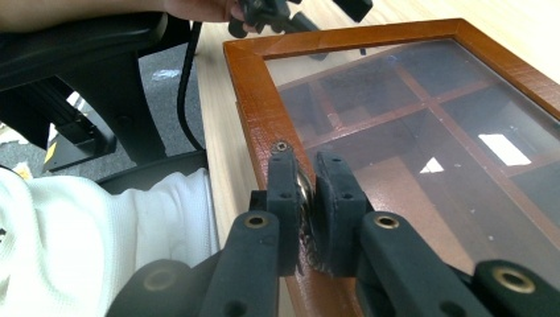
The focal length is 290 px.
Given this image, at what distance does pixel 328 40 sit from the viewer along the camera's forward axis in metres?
0.218

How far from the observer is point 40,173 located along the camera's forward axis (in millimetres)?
1282

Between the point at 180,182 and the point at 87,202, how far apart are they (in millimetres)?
98

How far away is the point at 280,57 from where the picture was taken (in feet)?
0.685

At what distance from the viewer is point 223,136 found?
0.955ft

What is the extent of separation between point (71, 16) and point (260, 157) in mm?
315

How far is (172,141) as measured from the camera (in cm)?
125.0

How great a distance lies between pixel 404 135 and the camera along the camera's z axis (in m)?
0.173

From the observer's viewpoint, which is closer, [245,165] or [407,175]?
[407,175]

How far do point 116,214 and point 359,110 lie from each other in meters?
0.271

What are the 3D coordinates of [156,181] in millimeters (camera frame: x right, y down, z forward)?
(-191, 37, 445)

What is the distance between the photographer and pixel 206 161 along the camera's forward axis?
1.454 ft

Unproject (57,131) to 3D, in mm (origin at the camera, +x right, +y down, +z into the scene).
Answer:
(-974, -117, 1249)

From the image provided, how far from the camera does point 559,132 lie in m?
0.171

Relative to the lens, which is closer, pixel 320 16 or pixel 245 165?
pixel 245 165

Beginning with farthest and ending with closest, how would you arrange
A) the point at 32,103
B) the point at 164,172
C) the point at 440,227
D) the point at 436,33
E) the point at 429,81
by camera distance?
the point at 32,103
the point at 164,172
the point at 436,33
the point at 429,81
the point at 440,227

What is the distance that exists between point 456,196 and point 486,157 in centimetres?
4.1
